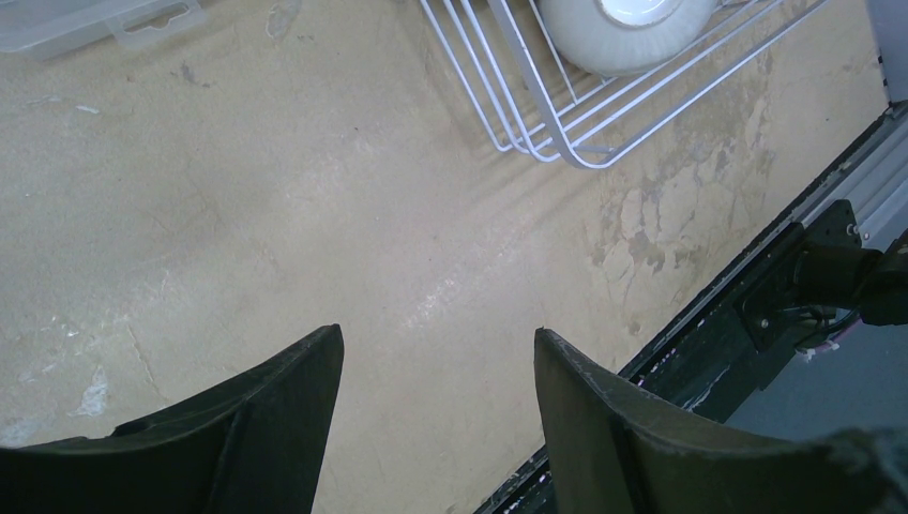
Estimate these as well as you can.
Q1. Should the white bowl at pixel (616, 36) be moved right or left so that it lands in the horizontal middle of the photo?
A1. left

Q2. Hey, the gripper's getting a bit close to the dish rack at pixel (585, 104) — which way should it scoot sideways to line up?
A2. right

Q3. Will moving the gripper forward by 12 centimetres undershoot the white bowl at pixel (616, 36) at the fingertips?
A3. yes

